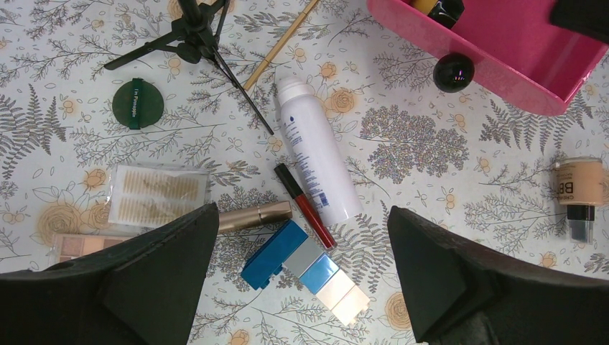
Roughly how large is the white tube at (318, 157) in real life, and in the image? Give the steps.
Actual span ≈ 15.2 cm
Edge pixels: (286, 78), (344, 220)
Span in the image = sqrt((344 - 286)^2 + (220 - 78)^2) = 153 px
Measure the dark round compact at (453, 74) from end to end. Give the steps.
Actual span ≈ 2.9 cm
Edge pixels: (453, 53), (453, 92)
Span in the image = 92 - 53 = 39 px
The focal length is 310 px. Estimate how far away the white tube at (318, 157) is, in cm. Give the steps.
Distance from the camera = focal length * actual span / span in the image = 310 * 15.2 / 153 = 30.8 cm
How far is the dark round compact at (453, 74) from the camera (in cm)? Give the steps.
Distance from the camera = focal length * actual span / span in the image = 310 * 2.9 / 39 = 23.1 cm
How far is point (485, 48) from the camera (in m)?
0.257
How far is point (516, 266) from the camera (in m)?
0.078
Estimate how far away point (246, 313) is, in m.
0.315
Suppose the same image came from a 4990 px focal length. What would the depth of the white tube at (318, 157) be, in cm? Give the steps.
Distance from the camera = focal length * actual span / span in the image = 4990 * 15.2 / 153 = 495.7 cm
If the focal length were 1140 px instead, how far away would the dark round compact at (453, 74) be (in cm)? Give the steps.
Distance from the camera = focal length * actual span / span in the image = 1140 * 2.9 / 39 = 84.8 cm
